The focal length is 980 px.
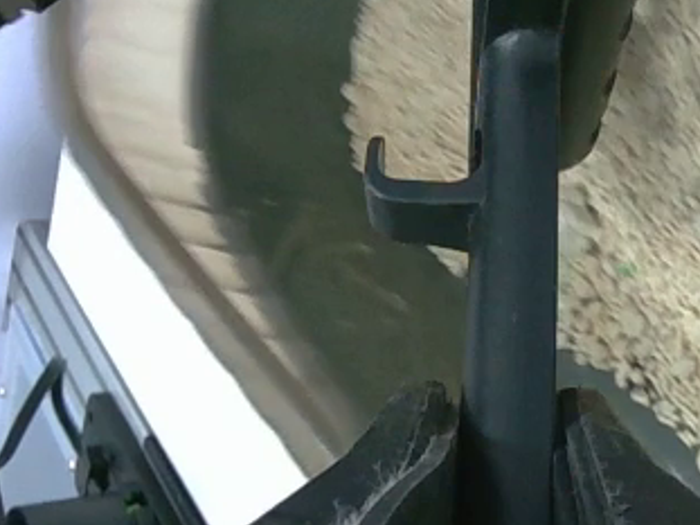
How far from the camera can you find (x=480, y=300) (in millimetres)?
132

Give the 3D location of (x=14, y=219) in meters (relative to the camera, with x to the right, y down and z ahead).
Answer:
(-0.233, -0.030, 0.744)

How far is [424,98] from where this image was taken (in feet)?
1.018

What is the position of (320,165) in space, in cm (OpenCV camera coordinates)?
(-0.8, -3.2, 33.3)

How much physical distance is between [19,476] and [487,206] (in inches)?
24.67

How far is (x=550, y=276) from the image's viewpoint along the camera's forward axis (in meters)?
0.132

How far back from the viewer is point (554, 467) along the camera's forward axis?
0.114 metres

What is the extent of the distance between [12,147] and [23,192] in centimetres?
3.5

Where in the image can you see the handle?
(512, 197)

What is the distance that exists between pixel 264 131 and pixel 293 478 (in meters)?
0.156

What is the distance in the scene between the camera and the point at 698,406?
0.221 metres

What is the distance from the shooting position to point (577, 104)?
16.7cm

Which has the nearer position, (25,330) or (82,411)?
(82,411)

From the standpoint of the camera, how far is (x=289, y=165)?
0.330 m

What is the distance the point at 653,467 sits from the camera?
101 mm

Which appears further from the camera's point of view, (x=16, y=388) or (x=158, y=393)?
(x=16, y=388)

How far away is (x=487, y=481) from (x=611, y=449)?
1.7 centimetres
